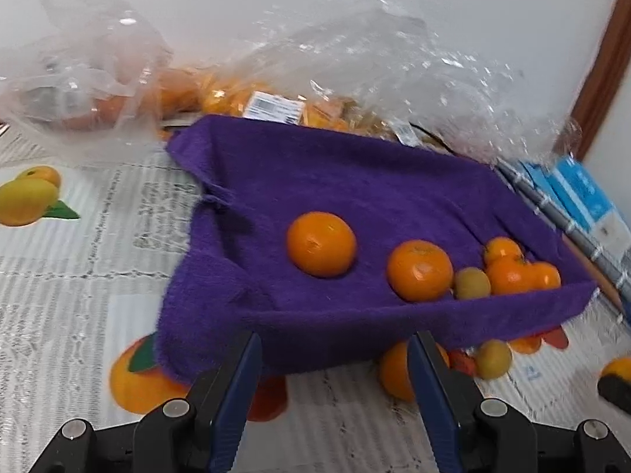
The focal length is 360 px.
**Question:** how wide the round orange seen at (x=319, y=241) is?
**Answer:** Best guess: 4.1cm.

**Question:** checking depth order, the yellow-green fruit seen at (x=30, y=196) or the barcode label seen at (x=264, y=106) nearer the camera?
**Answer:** The yellow-green fruit is closer.

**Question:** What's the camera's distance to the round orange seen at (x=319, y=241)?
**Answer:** I'd estimate 20.2cm.

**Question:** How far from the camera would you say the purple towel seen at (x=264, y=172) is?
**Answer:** Roughly 28.6cm.

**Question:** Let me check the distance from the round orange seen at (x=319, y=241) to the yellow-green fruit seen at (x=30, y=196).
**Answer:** I'd say 20.5cm.

